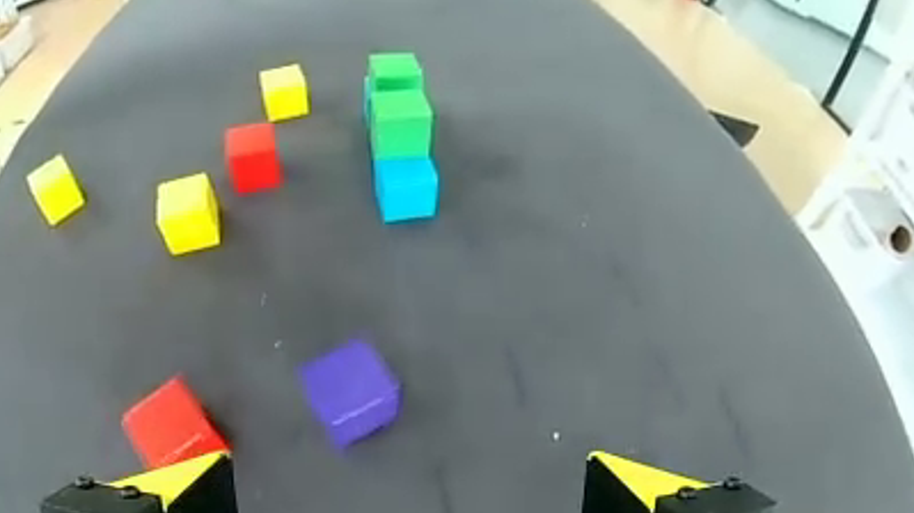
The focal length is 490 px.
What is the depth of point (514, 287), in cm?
25.4
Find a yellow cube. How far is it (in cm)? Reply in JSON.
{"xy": [186, 202], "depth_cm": 23.7}
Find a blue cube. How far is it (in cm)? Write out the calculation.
Position in the image: (404, 179)
Opposite edges: (376, 190), (438, 190)
Size in pixels = 438 - 376 = 62 px
True size: about 3.4 cm
Depth = focal length * true size / size in pixels = 490 * 3.4 / 62 = 26.9 cm
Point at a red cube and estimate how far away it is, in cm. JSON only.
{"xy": [253, 152], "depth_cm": 26.7}
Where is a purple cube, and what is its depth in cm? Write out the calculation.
Position in the image: (353, 392)
Opposite edges: (316, 411), (391, 371)
Size in pixels = sqrt((391 - 316)^2 + (411 - 371)^2) = 85 px
True size: about 3.3 cm
Depth = focal length * true size / size in pixels = 490 * 3.3 / 85 = 19.0 cm
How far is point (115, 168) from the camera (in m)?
0.298
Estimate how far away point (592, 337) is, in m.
0.238
